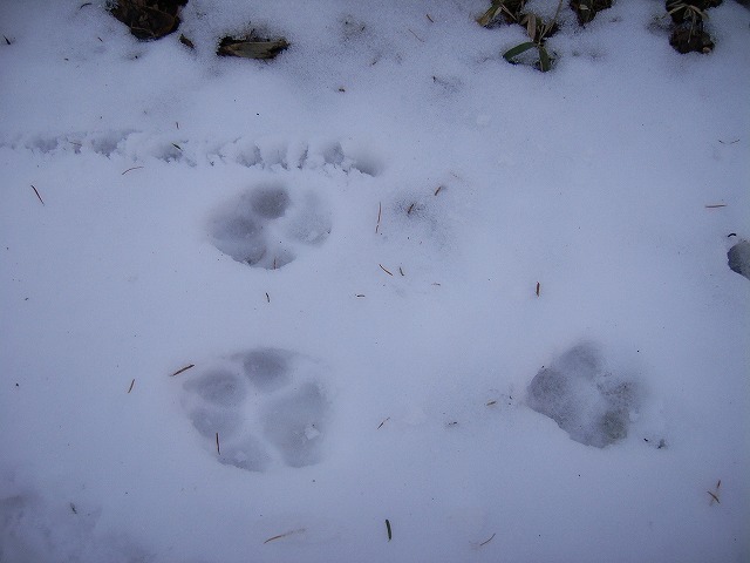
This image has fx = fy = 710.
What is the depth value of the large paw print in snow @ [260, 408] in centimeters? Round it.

48cm

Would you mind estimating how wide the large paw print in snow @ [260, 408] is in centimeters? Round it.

8cm

